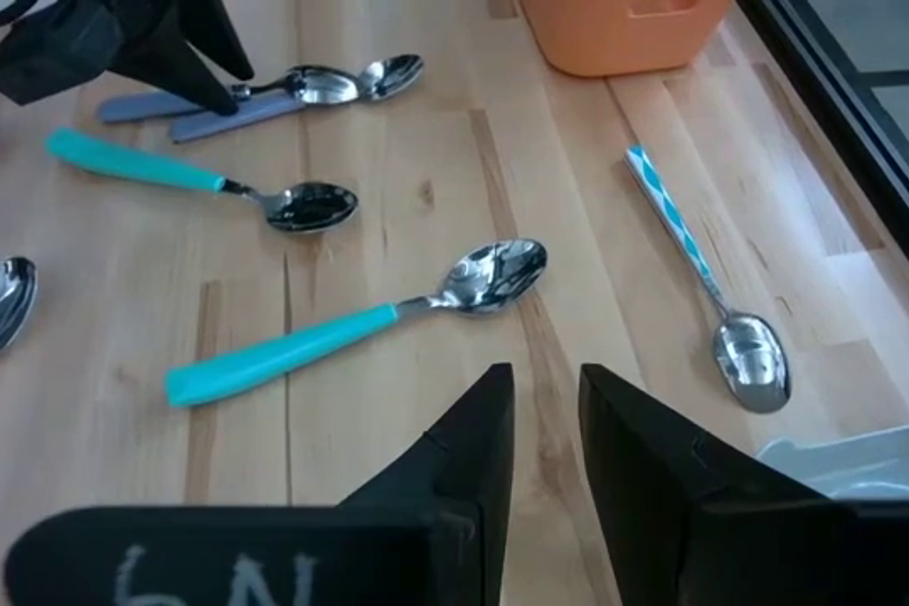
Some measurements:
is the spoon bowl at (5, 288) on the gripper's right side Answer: No.
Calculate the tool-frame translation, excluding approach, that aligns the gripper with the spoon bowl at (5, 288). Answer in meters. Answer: 0.255 meters left, 0.034 meters down.
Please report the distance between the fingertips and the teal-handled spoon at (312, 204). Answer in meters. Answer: 0.240 meters.
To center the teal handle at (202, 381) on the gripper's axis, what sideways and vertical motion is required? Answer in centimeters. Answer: 14.9 centimeters left, 6.8 centimeters down.
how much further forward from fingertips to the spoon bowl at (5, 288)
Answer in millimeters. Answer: 154 millimeters.
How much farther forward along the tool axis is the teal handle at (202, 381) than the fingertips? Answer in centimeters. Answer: 12.5 centimeters.
